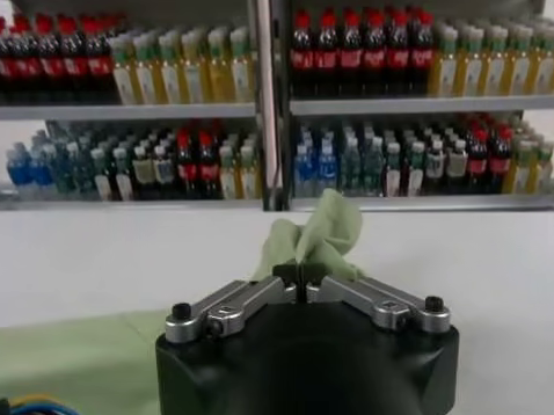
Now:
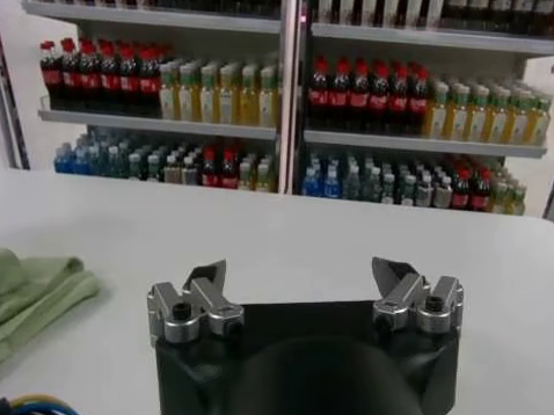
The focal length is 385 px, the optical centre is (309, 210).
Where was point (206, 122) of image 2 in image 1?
[174, 103]
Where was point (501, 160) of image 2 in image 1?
[519, 113]
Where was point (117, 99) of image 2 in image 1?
[65, 86]
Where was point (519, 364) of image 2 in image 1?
out of view
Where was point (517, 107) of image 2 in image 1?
[542, 48]
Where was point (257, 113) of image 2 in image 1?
[232, 86]
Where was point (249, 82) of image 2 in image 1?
[218, 50]
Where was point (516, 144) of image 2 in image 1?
[541, 94]
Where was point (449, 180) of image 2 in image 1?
[463, 143]
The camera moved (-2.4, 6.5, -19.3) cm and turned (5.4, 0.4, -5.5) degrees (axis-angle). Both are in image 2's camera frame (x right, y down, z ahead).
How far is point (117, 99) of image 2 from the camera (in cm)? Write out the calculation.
Match in image 1: (65, 86)
Lens distortion: small
With the camera's turn undone = (65, 86) rotated by (-5.4, -0.4, 5.5) degrees = (79, 102)
Parallax in x = 79 − 117 = -38 px
Pixels from centre = 79 − 309 = -230 px
Depth = (focal length × move right − pixels from centre × move ahead) / parallax = (385 × (-2.4) − (-230) × (-19.3)) / (-38) = (-924 − 4439) / (-38) = -5363 / (-38) = 141.1 cm
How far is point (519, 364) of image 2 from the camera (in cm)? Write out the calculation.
Match in image 1: out of view, so can't triangulate
Depth by eye ≈ 33.4 cm
